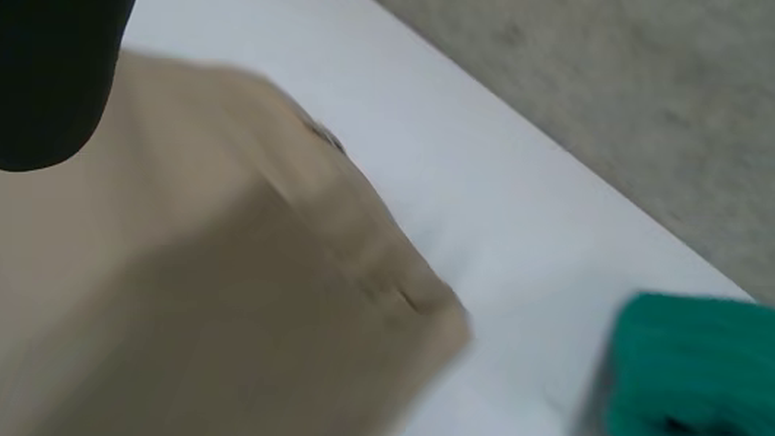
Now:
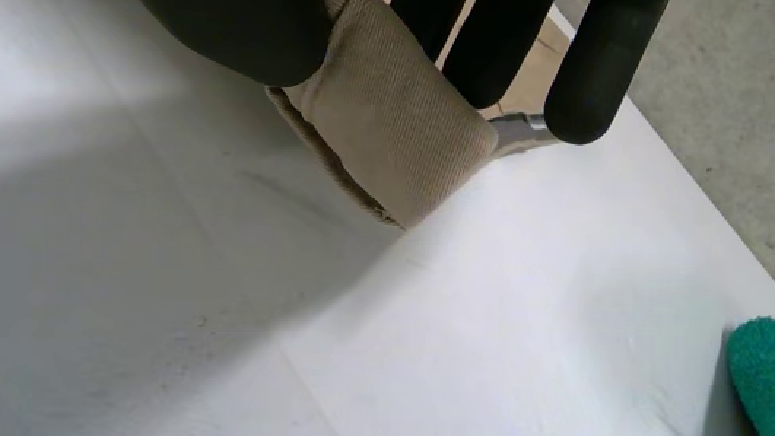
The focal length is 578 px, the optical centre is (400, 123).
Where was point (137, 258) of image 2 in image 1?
[89, 388]
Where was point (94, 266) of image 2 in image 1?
[61, 401]
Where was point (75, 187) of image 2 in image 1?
[39, 354]
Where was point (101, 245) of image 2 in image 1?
[63, 387]
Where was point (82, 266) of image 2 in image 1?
[53, 403]
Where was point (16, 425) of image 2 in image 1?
out of view
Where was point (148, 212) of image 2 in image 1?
[92, 355]
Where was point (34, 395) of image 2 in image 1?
out of view
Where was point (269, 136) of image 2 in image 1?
[173, 275]
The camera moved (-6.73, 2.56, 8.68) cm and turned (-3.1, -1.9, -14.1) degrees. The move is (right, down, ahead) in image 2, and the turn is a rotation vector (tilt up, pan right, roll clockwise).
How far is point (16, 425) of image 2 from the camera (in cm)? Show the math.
Match in image 1: out of view, so can't triangulate
Depth by eye ≈ 11.0 cm
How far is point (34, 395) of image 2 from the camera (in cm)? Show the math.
Match in image 1: out of view, so can't triangulate
Depth by eye ≈ 11.4 cm
